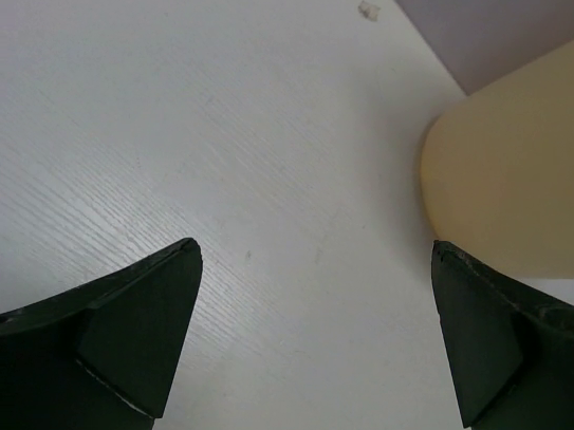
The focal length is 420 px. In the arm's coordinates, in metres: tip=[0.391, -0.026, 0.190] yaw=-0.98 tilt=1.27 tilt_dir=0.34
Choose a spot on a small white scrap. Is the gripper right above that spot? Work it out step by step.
Small white scrap: at (369, 11)
Where the gripper would land: (165, 286)
Gap right in the picture ≈ 0.176 m
Gap up in the picture ≈ 0.308 m
Picture right, in the arm's axes = (cos(yaw), sin(yaw)) = (cos(-0.98), sin(-0.98)) = (0.557, -0.830)
Picture up, in the arm's axes = (-sin(yaw), cos(yaw)) = (0.830, 0.557)
Move = gap right · picture right + gap up · picture up = 0.176 · (0.557, -0.830) + 0.308 · (0.830, 0.557) = (0.354, 0.025) m
New position = tip + move = (0.391, -0.026) + (0.354, 0.025) = (0.745, -0.001) m
Length of the move = √(0.354² + 0.025²) = 0.355 m
Lined up (within 0.02 m)? 0.355 ≥ 0.02, so no
